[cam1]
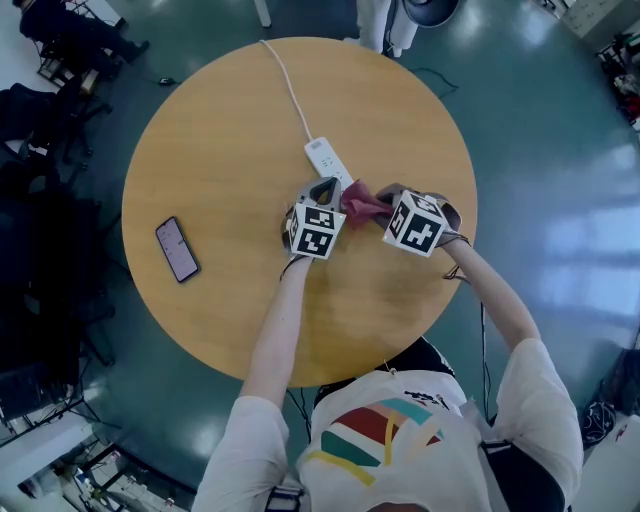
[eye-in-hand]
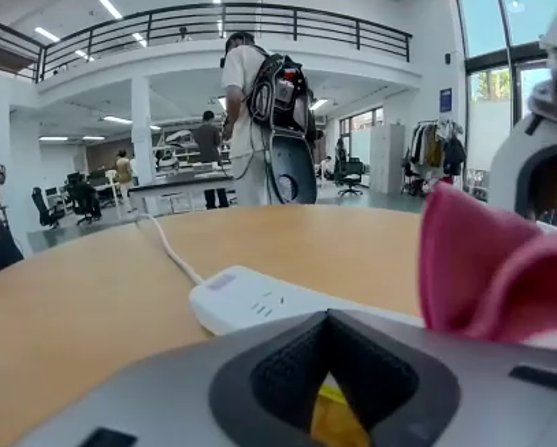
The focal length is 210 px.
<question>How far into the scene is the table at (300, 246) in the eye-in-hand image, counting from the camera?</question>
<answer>1.1 feet.</answer>
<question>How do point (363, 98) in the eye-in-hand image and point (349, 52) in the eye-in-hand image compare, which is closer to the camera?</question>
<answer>Point (349, 52) in the eye-in-hand image.</answer>
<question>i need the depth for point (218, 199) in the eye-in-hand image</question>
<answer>11.6 feet.</answer>
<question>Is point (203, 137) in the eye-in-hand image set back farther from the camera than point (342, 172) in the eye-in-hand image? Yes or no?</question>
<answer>No.</answer>
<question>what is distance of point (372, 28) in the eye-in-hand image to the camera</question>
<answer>10.6 feet.</answer>
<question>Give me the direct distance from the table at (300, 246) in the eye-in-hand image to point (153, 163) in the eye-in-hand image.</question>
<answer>13.4 feet.</answer>
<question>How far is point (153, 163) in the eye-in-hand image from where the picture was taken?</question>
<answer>11.6 feet.</answer>
